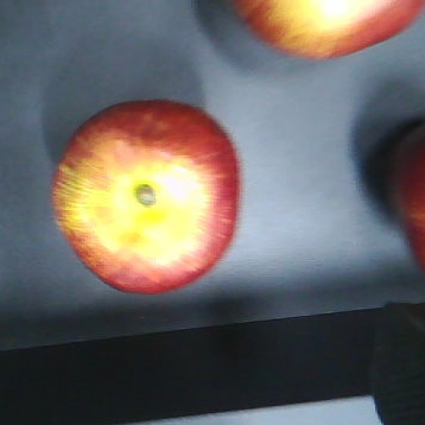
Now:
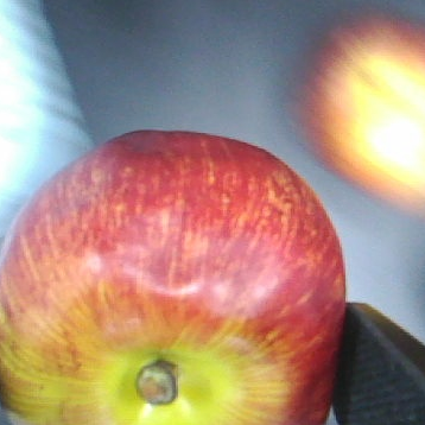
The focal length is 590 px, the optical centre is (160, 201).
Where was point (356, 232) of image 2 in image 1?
[277, 78]
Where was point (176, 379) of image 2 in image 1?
moved
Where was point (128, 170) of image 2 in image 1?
moved
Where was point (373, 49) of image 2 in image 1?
out of view
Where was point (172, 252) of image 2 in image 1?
moved
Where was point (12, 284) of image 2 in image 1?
moved
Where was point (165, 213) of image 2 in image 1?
moved
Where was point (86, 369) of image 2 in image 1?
moved
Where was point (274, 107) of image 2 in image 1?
out of view
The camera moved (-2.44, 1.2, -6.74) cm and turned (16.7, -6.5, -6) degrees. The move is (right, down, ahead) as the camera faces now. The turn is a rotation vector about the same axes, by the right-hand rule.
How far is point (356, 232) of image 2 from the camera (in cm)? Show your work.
Same point in image 1: (277, 78)
Lens distortion: small
Corrected for the turn = (277, 78) rotated by (-16.7, 6.5, 6) degrees = (350, 267)
Shift in y = 267 − 232 = 35 px
Pixels from centre = 267 − 201 = 66 px
Depth = (focal length × move down − pixels from centre × move ahead) ÷ shift = (590 × 1.2 − 66 × (-6.74)) ÷ 35 = (708 − (-444.84)) ÷ 35 = 1152.84 ÷ 35 = 32.9 cm
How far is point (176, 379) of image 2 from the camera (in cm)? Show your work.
Same point in image 1: it moved, so can't triangulate
Estimated depth ≈ 10.1 cm
